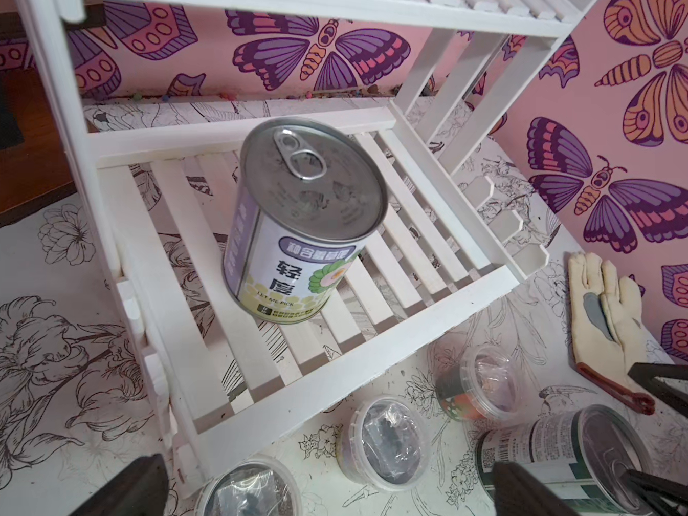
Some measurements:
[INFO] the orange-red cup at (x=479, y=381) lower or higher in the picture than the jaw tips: Higher.
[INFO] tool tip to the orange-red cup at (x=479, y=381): 287 mm.
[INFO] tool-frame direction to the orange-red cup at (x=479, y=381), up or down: Down.
